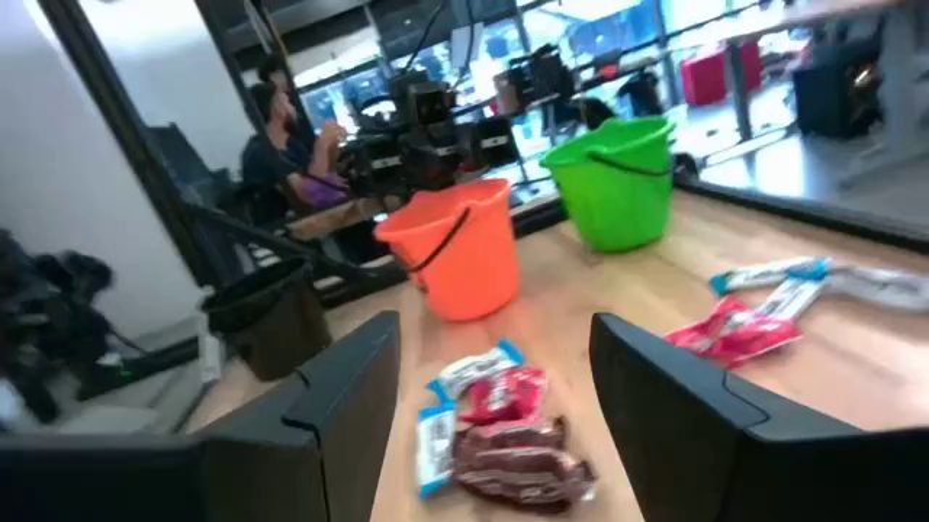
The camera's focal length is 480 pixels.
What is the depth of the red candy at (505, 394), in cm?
39.8
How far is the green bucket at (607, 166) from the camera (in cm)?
53.8
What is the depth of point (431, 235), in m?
0.479
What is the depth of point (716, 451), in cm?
6.3
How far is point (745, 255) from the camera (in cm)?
47.7
